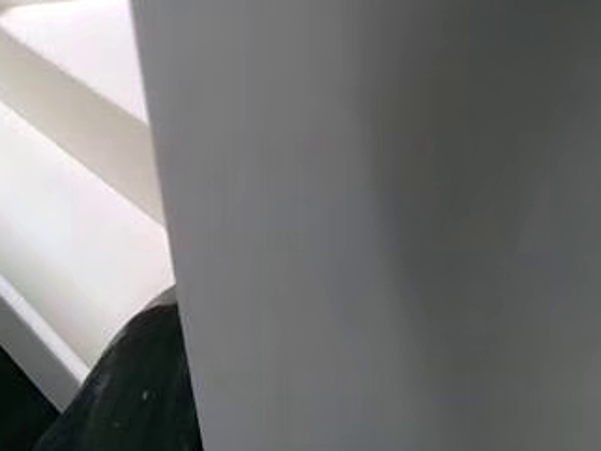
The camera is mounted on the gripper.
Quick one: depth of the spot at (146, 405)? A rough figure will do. roughly 62 mm
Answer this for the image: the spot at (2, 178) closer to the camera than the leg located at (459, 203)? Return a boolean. false
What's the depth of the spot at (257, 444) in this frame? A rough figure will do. roughly 59 mm
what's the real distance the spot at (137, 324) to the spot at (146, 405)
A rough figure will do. roughly 11 mm
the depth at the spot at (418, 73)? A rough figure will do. roughly 47 mm
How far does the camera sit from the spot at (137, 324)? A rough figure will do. roughly 72 mm
